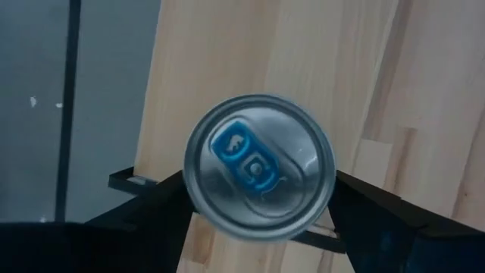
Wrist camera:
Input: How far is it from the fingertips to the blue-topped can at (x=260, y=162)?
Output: 0.027 meters in a straight line.
